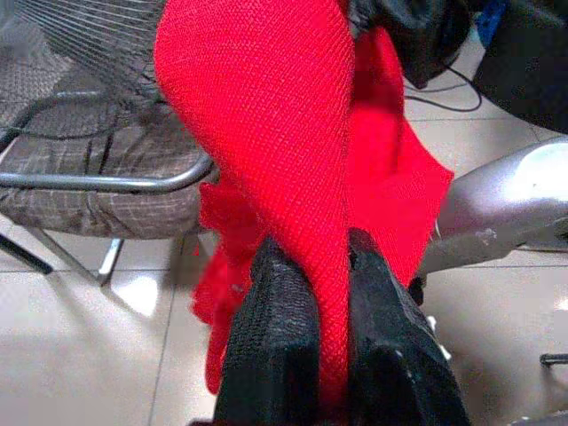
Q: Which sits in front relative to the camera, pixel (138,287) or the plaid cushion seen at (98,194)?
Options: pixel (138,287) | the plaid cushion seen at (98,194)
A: the plaid cushion seen at (98,194)
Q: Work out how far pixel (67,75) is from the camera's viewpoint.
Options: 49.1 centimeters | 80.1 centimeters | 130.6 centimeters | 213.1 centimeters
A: 49.1 centimeters
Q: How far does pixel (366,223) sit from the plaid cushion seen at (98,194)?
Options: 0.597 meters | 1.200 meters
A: 0.597 meters
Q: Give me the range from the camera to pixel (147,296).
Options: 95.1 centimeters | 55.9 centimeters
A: 95.1 centimeters
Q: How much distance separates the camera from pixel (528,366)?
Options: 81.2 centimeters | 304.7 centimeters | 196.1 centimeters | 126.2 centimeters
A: 81.2 centimeters
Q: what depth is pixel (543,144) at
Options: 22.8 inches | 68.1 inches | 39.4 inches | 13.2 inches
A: 13.2 inches
